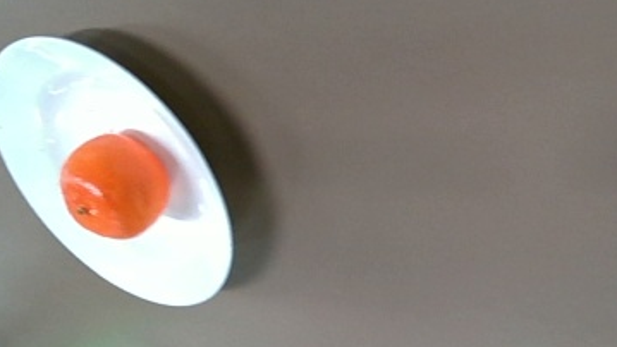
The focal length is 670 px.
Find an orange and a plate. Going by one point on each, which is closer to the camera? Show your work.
Orange: at (114, 186), depth ≈ 45.0 cm
Plate: at (184, 260), depth ≈ 51.8 cm
Comparison: 45.0 < 51.8
Closer: orange
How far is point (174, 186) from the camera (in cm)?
48.9
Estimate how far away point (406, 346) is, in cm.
48.0
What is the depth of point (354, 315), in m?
0.488
